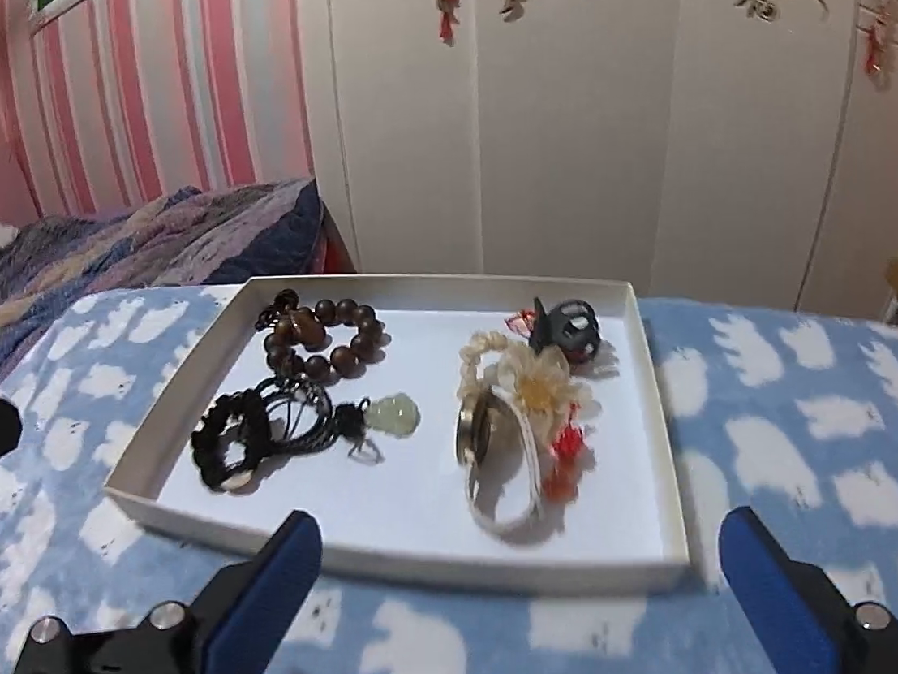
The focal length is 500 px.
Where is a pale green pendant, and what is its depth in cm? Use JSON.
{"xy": [396, 414], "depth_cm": 31.0}
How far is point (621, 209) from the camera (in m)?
1.065
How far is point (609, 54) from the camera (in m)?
0.848
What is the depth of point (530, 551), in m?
0.249
